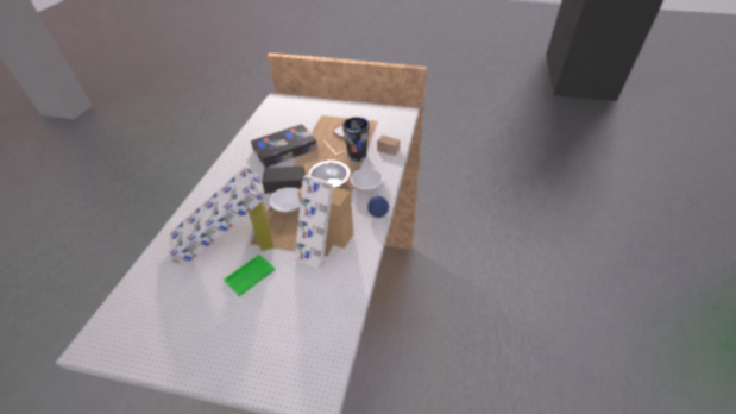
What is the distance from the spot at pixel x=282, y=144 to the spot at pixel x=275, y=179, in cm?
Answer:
Around 17 cm
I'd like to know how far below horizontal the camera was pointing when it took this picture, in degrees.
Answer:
Around 45°
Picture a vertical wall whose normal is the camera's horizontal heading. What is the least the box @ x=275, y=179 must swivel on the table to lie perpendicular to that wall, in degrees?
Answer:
Around 88°
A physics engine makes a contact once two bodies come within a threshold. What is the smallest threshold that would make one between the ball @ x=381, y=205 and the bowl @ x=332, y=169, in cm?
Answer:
Around 10 cm
